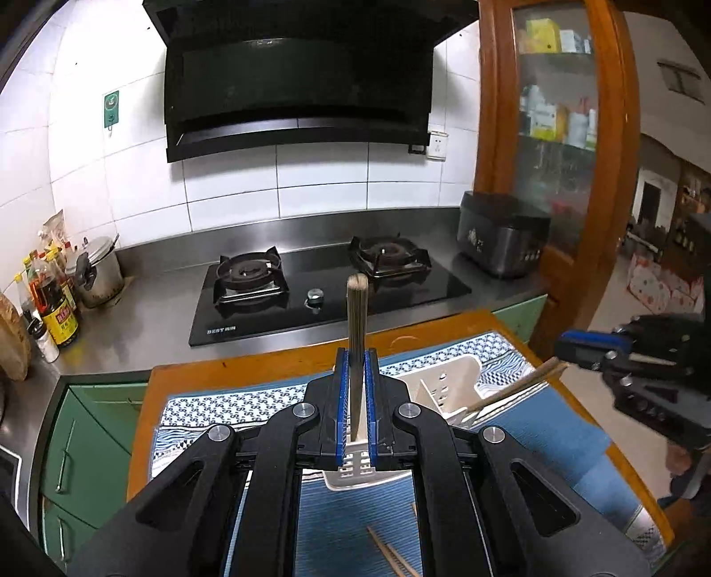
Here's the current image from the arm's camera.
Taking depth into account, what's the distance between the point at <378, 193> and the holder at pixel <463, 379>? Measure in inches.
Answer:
The direct distance between the point at <378, 193> and the holder at pixel <463, 379> works out to 33.1 in.
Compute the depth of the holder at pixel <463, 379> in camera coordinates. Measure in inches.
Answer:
The depth at the holder at pixel <463, 379> is 11.8 in.
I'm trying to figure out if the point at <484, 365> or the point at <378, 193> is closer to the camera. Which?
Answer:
Depth-wise, of the point at <484, 365> and the point at <378, 193>, the nearer is the point at <484, 365>.
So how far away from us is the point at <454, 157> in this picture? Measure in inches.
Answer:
The camera sees the point at <454, 157> at a depth of 39.9 in.
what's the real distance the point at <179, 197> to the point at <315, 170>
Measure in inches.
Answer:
The 3D distance between the point at <179, 197> and the point at <315, 170> comes to 19.2 in.
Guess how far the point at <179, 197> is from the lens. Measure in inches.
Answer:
The distance between the lens and the point at <179, 197> is 29.7 in.
